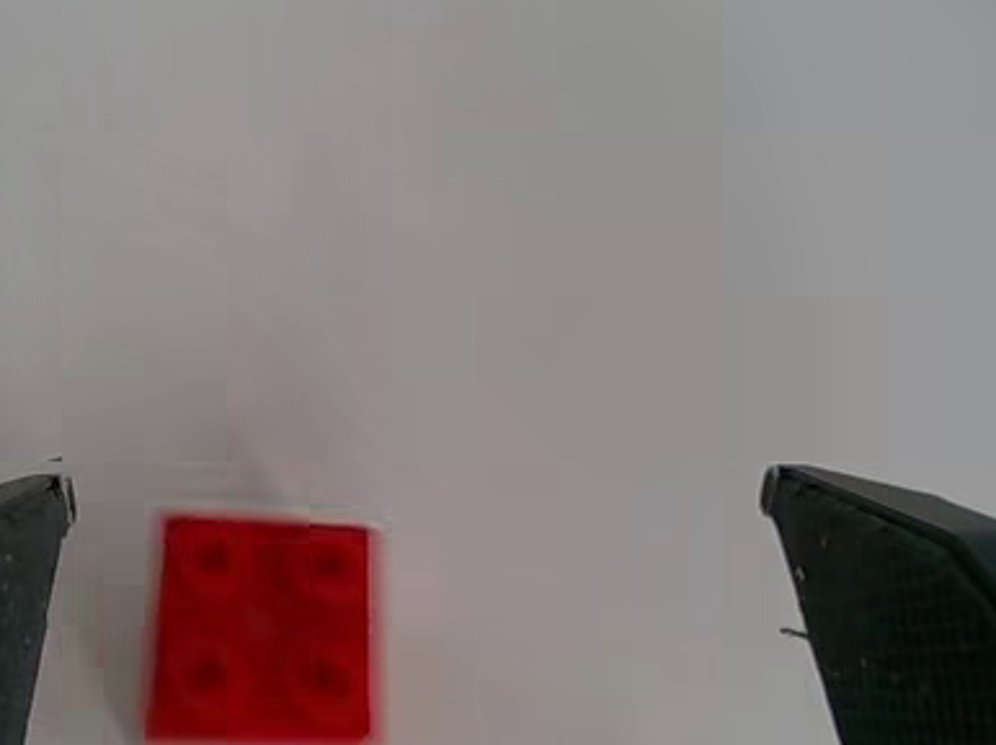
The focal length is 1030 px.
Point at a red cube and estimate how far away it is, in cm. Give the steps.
Pixel: (261, 632)
Edge pixels: (149, 630), (378, 648)
Size in pixels = sqrt((378 - 149)^2 + (648 - 630)^2) = 230 px
Real size ≈ 3.1 cm
Depth = focal length * real size / size in pixels = 1030 * 3.1 / 230 = 13.9 cm
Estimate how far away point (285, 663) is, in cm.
13.7
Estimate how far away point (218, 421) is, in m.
0.174
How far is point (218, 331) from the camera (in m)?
0.186
